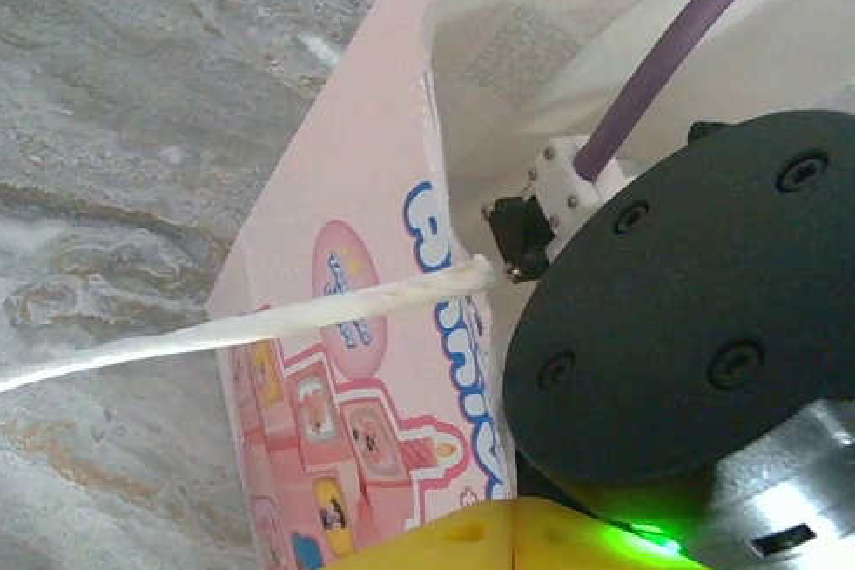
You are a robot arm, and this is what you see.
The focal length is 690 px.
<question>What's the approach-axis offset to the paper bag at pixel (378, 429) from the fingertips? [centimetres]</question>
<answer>5.9</answer>
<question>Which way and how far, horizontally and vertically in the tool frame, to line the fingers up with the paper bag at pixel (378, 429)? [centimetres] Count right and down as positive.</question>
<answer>[-3.0, 2.7]</answer>
